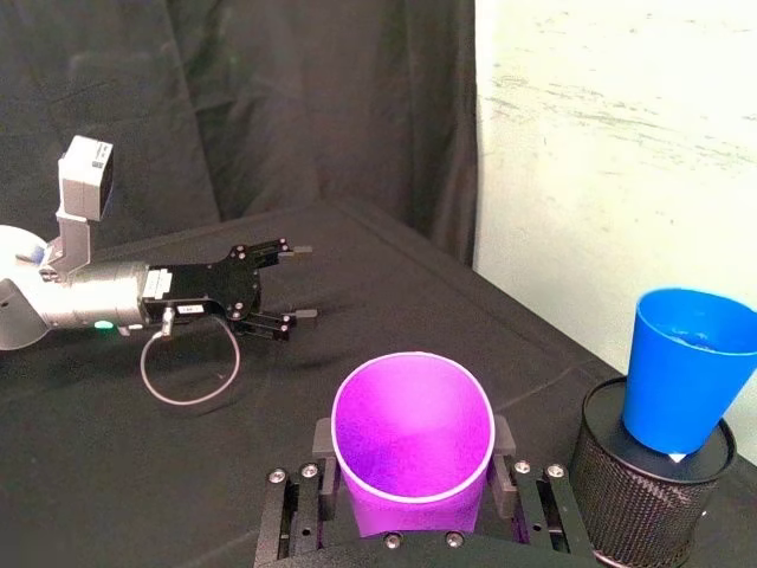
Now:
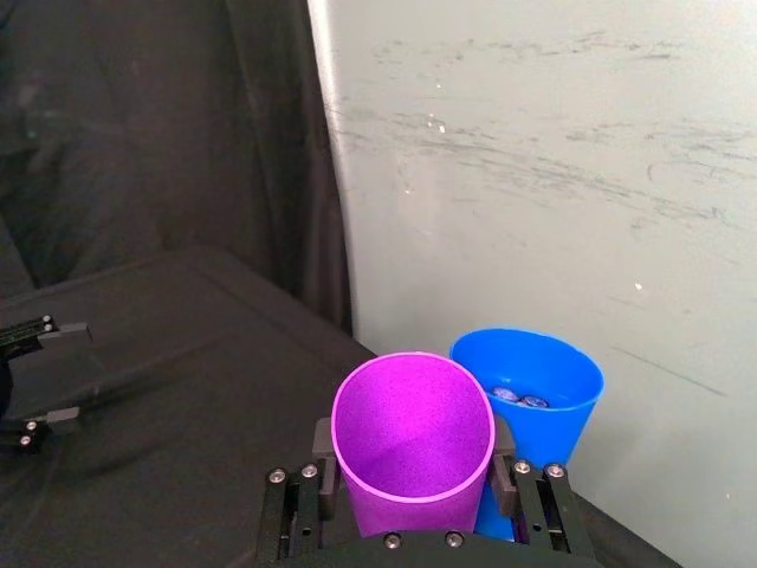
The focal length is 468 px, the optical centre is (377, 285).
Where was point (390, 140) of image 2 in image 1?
[540, 109]
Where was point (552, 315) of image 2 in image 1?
hidden
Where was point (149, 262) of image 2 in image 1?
[309, 207]
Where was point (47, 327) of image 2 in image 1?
[284, 247]
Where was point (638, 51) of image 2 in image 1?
out of view
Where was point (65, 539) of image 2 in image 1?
[293, 408]
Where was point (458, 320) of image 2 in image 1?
[585, 288]
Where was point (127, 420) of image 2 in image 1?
[319, 332]
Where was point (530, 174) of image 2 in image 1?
[692, 152]
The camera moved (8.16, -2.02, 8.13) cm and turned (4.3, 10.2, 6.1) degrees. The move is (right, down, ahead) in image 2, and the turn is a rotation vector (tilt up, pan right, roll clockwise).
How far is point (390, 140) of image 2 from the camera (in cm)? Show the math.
Match in image 1: (540, 109)
Lens distortion: small
With the camera's turn undone = (540, 109) rotated by (-4.3, -10.2, -6.1) degrees = (432, 143)
Shift in x = 432 - 390 = 42 px
Pixels from centre = 432 - 377 = 55 px
Depth = (focal length * move right - pixels from centre * move ahead) / shift = (468 * 8.16 - 55 * 8.13) / 42 = (3818.88 - 447.15) / 42 = 3371.73 / 42 = 80.3 cm
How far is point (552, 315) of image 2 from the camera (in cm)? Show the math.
Match in image 1: hidden, so can't triangulate
Depth by eye ≈ 63.0 cm
